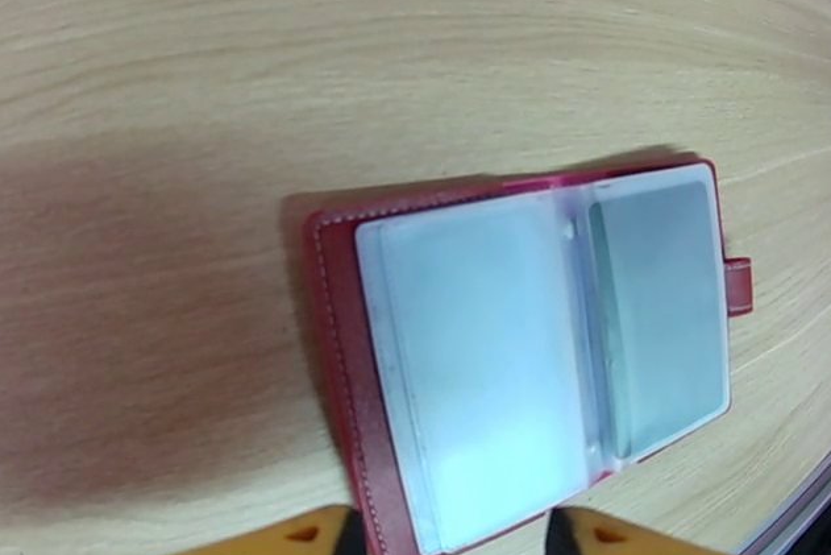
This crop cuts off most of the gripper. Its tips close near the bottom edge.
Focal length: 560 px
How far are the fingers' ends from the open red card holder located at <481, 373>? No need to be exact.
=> About 6cm.
